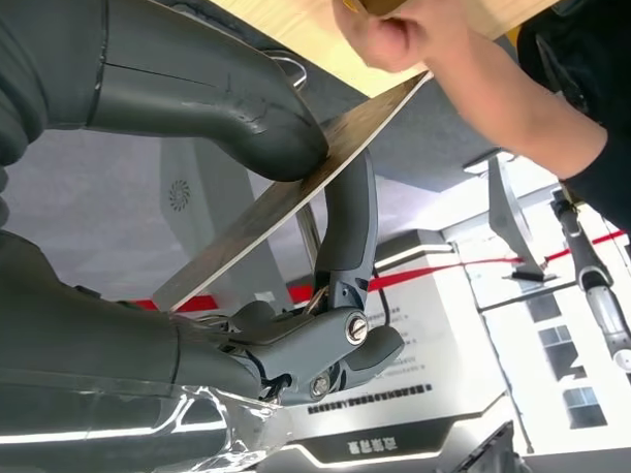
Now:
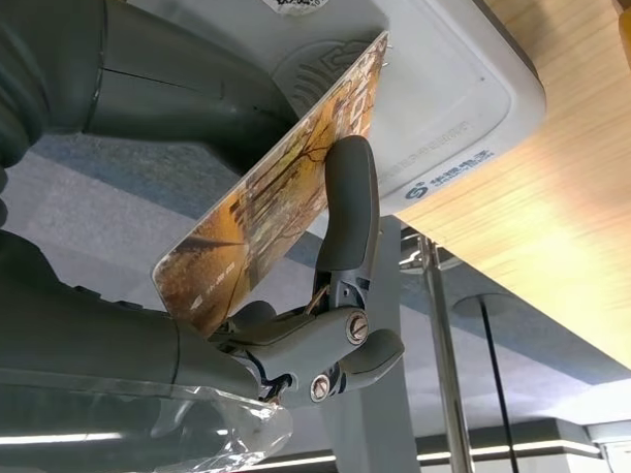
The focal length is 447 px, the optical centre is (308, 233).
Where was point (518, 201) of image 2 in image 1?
out of view
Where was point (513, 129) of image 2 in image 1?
out of view
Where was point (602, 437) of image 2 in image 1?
[453, 236]
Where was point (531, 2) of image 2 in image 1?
out of view
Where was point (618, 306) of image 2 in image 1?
[313, 9]
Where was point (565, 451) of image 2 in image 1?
[426, 253]
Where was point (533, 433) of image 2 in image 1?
[401, 245]
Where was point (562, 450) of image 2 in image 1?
[424, 253]
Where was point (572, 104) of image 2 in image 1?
out of view
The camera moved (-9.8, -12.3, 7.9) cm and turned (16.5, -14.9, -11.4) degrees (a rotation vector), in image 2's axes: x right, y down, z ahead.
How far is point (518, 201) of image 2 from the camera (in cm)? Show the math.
Match in image 1: out of view, so can't triangulate
Depth by eye ≈ 22.7 cm
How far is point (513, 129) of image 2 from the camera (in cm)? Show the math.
Match in image 1: out of view, so can't triangulate
Depth by eye ≈ 14.7 cm
